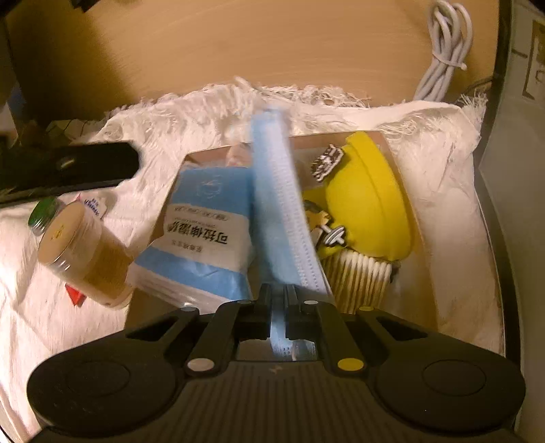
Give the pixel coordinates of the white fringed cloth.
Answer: (442, 191)
